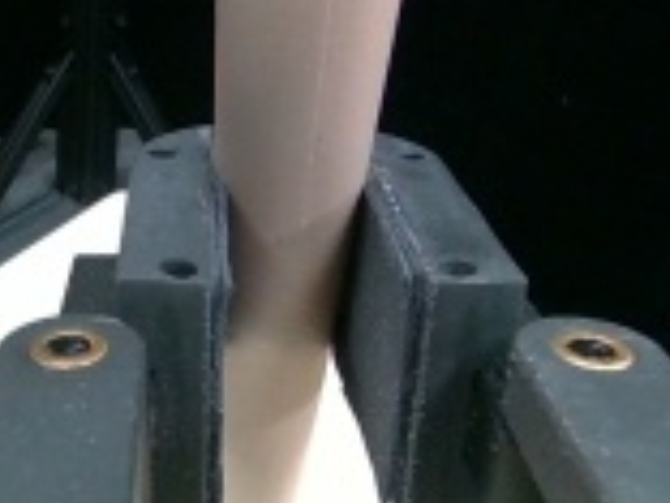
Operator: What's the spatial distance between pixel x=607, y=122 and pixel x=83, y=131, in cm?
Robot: 83.7 cm
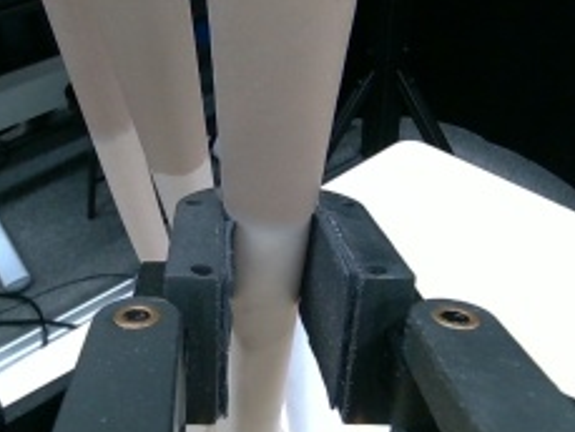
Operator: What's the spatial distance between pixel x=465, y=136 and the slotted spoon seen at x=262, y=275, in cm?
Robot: 161.6 cm
